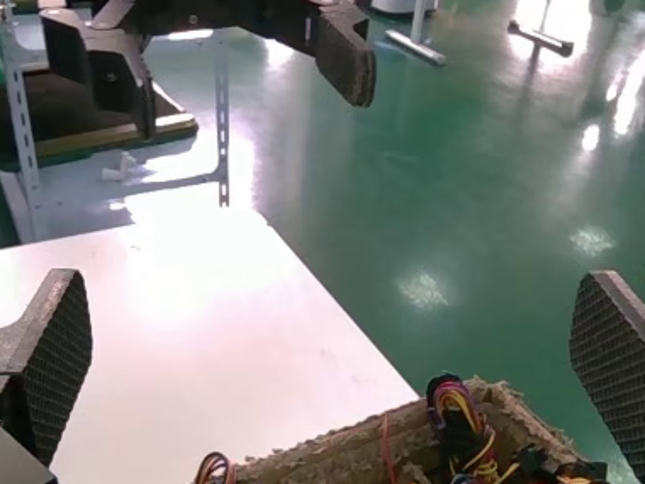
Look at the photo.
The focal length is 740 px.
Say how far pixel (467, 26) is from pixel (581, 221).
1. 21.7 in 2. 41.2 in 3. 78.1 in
3. 78.1 in
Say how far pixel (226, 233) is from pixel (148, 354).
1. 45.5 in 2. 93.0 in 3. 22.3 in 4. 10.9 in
4. 10.9 in
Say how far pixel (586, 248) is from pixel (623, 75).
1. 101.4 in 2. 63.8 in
2. 63.8 in
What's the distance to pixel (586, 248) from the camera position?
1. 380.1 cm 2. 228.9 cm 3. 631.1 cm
2. 228.9 cm
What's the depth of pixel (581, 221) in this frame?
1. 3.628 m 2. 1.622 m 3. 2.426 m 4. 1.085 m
3. 2.426 m
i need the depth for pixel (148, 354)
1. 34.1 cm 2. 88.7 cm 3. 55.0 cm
2. 88.7 cm
